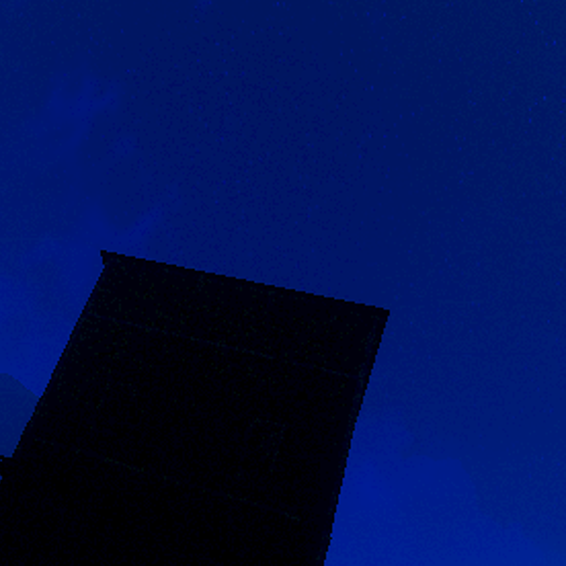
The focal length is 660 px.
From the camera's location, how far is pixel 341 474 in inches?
626

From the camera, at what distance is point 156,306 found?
18639mm

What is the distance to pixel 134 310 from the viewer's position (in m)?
18.5

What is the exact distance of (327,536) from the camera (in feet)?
49.3

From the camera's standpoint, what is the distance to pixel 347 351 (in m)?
18.0

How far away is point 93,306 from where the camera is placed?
1855cm

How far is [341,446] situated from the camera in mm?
16368

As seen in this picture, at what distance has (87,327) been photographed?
714 inches

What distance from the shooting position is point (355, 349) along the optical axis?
1802cm
